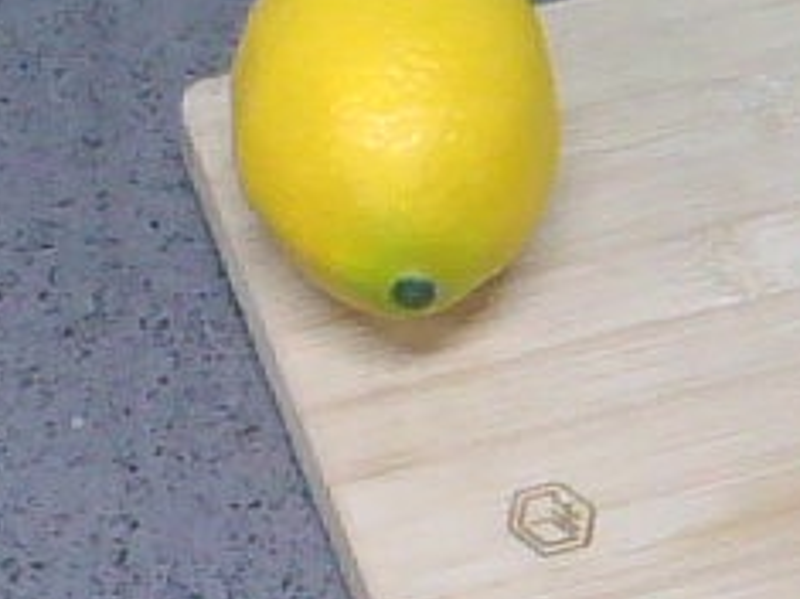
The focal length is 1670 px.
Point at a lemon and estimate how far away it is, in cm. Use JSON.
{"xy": [393, 83], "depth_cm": 31.1}
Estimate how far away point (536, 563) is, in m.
0.324
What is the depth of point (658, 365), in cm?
34.8
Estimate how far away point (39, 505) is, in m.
0.355
